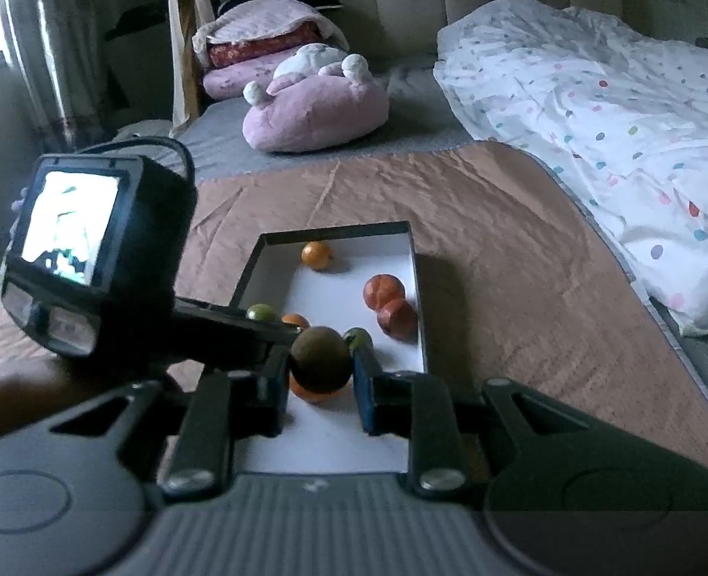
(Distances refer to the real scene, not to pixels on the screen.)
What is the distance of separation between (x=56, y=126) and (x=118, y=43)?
0.621 m

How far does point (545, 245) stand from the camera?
0.484 meters

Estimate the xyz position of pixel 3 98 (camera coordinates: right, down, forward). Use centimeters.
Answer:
(-137.7, -72.1, 114.8)

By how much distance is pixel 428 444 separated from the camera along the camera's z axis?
7.0 centimetres

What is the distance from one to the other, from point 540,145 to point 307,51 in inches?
22.05

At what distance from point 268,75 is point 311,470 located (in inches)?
52.24

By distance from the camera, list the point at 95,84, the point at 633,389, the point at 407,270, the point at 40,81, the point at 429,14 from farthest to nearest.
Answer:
1. the point at 429,14
2. the point at 95,84
3. the point at 40,81
4. the point at 407,270
5. the point at 633,389

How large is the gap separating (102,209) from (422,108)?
3.254ft

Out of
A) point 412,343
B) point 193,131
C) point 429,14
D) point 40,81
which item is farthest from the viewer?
point 429,14

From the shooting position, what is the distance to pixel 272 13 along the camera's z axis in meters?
1.261

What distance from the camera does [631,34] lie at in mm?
1209

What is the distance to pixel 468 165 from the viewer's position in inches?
26.44

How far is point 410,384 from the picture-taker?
0.098 m

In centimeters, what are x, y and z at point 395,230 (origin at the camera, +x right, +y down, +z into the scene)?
(4.8, -6.6, 49.3)

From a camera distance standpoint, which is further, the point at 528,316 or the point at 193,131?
the point at 193,131

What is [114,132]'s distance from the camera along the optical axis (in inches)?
56.83

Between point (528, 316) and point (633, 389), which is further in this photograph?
point (528, 316)

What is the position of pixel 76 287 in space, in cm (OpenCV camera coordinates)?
(-10.2, 0.2, 13.5)

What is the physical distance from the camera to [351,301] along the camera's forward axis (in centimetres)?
45.1

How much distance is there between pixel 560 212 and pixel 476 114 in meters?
0.436

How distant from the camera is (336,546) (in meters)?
0.046

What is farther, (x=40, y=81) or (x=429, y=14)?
(x=429, y=14)

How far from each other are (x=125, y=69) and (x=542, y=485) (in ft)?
7.708
